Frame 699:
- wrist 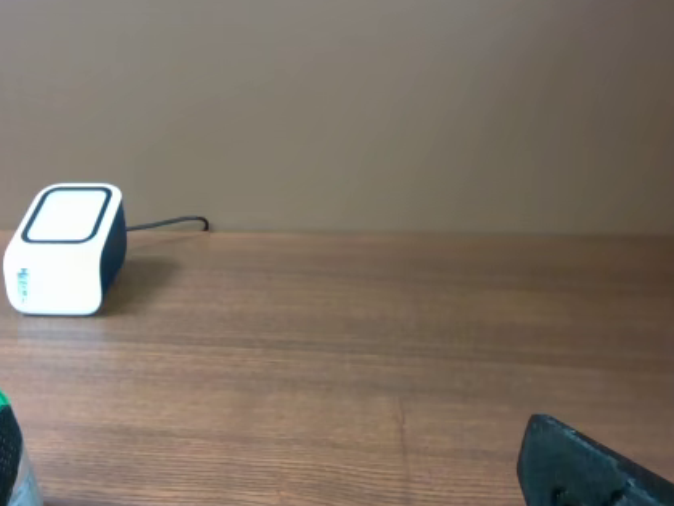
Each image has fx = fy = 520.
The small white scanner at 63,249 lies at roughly 44 cm from the camera.
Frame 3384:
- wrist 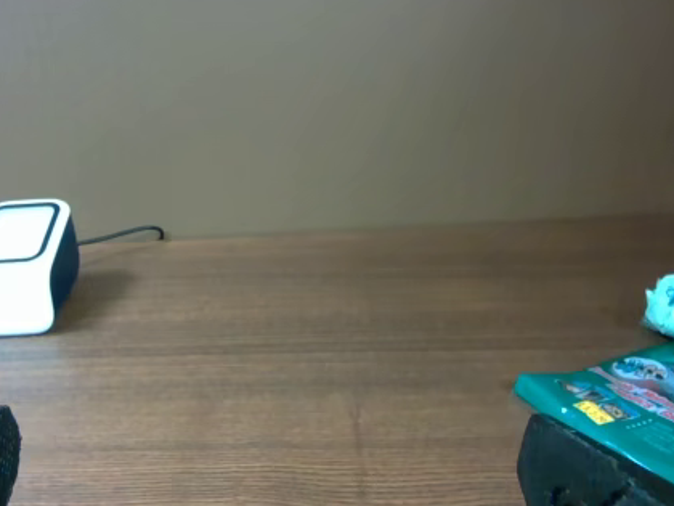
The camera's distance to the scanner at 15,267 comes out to 42 cm.
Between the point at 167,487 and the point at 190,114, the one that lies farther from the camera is the point at 190,114.
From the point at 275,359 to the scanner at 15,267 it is 24 cm.
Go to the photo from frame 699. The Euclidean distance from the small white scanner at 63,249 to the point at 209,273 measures 15 cm.
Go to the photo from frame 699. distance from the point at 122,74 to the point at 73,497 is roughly 43 cm
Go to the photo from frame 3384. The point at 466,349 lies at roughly 43 cm from the camera.
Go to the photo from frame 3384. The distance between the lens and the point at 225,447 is 33 cm.
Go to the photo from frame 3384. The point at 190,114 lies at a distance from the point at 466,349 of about 37 cm.
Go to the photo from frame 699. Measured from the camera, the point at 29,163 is 58 cm away.
